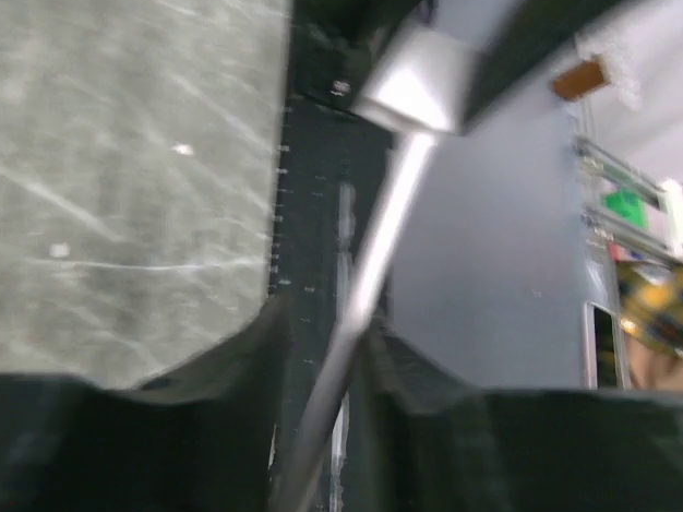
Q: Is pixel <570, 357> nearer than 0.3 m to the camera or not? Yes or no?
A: no
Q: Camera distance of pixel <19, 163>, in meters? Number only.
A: 0.247
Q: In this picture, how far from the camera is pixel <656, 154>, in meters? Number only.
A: 1.366
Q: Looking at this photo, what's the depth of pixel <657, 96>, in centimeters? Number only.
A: 109.5
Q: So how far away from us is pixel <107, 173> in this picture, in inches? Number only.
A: 10.8
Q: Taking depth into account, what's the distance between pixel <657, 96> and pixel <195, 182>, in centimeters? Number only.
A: 126.4
